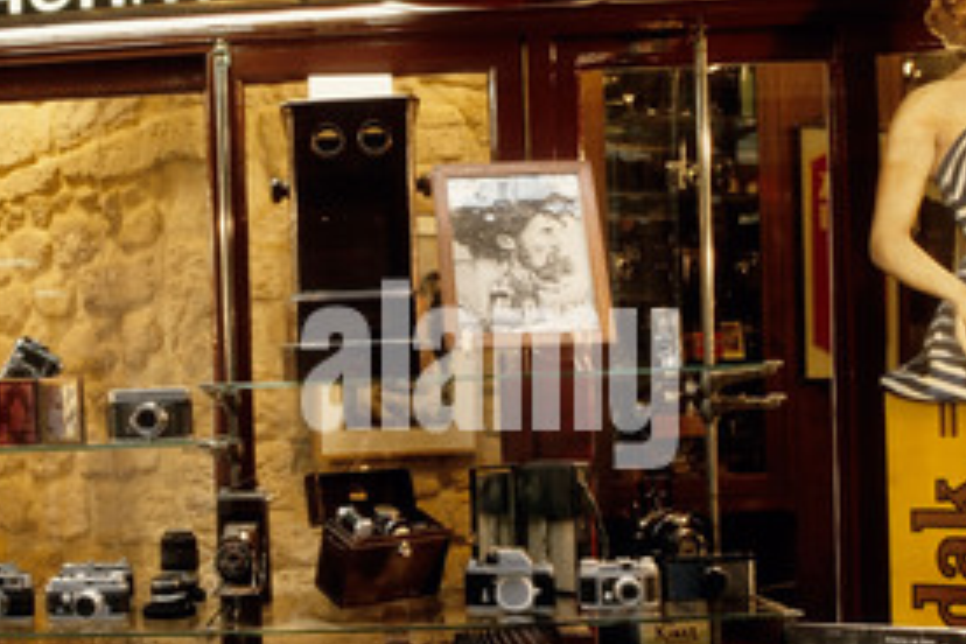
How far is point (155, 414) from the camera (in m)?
2.612
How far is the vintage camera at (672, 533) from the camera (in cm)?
270.5
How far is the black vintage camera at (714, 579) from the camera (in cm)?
260.9
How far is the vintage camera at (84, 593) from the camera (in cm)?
263.9
